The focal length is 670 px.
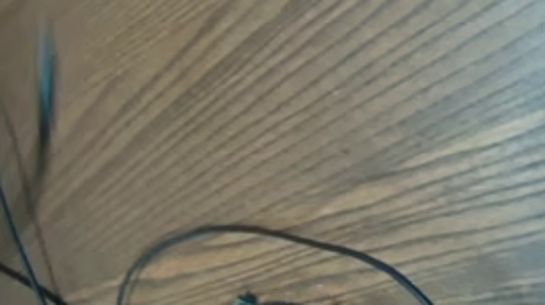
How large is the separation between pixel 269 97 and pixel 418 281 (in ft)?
0.412

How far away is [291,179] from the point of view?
364mm

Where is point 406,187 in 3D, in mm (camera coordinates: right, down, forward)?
(66, 17, 322)

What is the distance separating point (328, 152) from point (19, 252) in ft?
0.976

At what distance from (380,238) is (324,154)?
0.052 m

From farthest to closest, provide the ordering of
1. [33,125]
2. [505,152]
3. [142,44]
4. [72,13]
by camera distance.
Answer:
[33,125]
[72,13]
[142,44]
[505,152]

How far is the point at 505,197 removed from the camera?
293 millimetres

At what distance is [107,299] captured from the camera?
0.474 m

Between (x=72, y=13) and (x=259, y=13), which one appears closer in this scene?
(x=259, y=13)

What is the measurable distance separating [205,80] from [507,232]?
0.190 m

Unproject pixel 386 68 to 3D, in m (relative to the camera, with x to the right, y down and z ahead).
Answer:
(0.056, -0.041, 0.319)

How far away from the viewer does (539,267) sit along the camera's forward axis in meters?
0.288

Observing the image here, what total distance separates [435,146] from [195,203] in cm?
16.2

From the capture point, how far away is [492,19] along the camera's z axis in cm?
28.3

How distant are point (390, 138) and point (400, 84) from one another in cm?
2.7

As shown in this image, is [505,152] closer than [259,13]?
Yes

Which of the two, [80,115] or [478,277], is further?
[80,115]

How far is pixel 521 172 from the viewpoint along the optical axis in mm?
286

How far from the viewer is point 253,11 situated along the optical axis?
36.2 cm

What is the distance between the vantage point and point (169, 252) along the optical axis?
1.411ft

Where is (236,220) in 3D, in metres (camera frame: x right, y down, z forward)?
(-0.020, 0.039, 0.392)

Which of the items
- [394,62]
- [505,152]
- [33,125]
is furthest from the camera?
[33,125]

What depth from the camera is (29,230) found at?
0.517 m
